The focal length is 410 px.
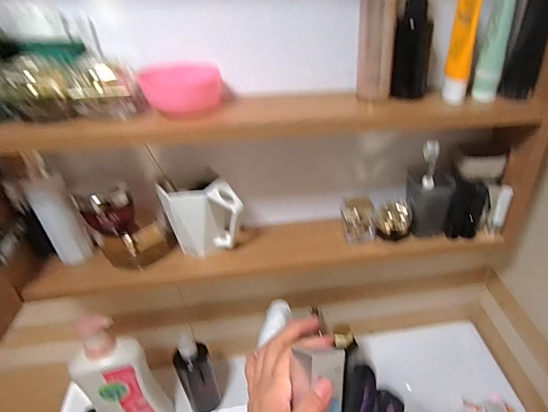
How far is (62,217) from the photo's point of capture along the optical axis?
22.48 inches

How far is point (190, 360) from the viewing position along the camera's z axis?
2.199 ft

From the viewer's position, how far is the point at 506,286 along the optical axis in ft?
2.290

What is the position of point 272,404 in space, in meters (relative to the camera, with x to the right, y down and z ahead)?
(0.000, 0.163, 0.322)

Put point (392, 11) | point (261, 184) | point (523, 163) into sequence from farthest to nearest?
1. point (261, 184)
2. point (523, 163)
3. point (392, 11)

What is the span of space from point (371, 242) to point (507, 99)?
10.20 inches

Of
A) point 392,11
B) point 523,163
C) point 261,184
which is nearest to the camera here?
point 392,11

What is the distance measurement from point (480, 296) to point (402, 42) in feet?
1.857

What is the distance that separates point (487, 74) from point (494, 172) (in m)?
0.139

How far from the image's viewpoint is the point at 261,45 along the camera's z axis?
0.516m

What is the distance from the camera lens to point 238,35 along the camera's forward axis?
51.0cm

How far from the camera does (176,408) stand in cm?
76.3

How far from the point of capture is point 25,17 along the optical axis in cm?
48.8

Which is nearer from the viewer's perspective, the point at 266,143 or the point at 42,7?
the point at 42,7

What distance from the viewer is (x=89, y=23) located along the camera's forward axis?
493 mm

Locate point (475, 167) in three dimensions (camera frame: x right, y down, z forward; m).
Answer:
(0.289, -0.055, 0.549)

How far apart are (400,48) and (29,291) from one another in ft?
1.801

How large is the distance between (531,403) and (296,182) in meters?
0.572

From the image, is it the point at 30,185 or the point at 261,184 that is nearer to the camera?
the point at 30,185

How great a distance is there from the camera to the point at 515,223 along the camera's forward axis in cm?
55.3

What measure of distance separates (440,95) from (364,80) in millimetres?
103

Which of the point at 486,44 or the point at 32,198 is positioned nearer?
the point at 486,44

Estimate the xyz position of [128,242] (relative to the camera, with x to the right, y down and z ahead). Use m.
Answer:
(-0.181, 0.051, 0.563)
